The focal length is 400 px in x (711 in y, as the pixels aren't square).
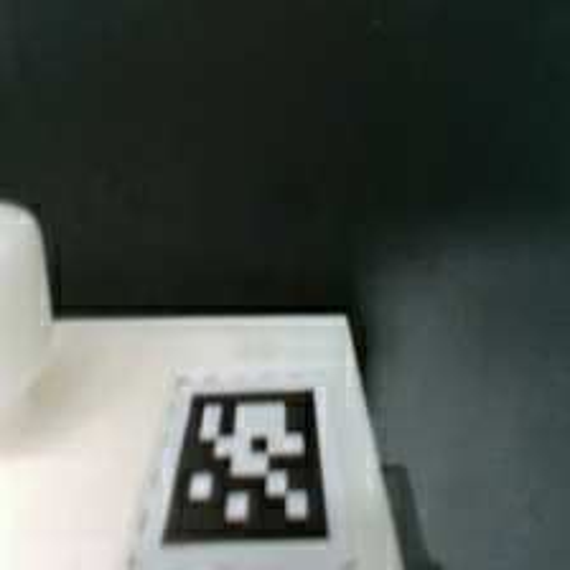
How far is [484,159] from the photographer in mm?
82

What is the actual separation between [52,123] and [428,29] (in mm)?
73

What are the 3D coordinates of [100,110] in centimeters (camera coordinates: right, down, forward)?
(-3.7, -1.9, 7.9)

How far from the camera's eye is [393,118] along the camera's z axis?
8.0cm

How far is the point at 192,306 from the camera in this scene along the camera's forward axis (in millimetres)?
88

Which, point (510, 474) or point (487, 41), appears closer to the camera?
point (487, 41)

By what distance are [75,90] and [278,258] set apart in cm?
4.4

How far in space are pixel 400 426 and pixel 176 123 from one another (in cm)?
6.2

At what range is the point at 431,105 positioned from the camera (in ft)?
0.26

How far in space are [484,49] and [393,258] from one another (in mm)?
28

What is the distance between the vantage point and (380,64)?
0.08 metres

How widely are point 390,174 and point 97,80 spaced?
58 mm

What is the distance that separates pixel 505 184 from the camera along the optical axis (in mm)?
84

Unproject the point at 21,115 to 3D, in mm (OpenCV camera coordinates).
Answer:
(-52, -18, 78)

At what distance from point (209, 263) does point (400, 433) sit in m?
0.05

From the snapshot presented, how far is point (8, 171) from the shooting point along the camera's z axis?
0.08 m

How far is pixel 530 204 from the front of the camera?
85 mm

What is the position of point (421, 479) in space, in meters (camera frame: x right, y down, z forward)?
(0.032, 0.027, 0.098)

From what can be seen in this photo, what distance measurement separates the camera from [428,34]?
7.6 centimetres
